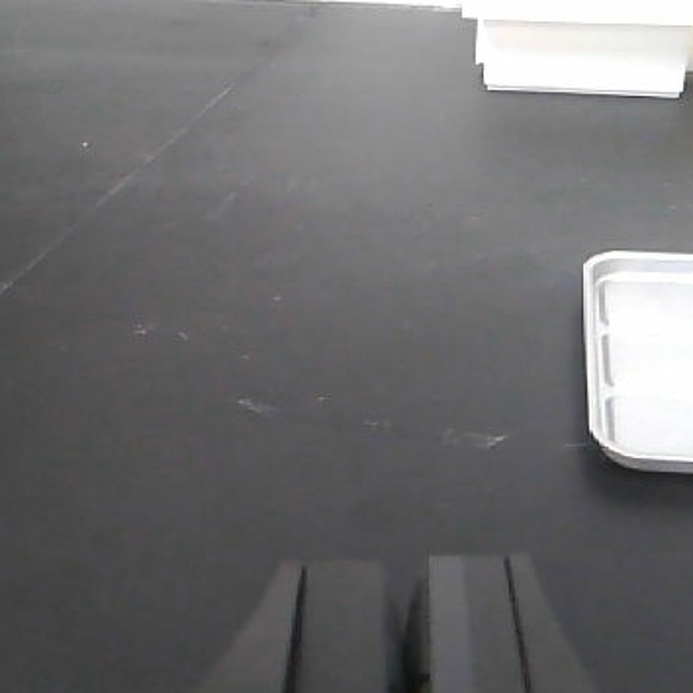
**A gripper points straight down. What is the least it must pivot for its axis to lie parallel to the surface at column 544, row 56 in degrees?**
42

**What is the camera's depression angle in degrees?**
33

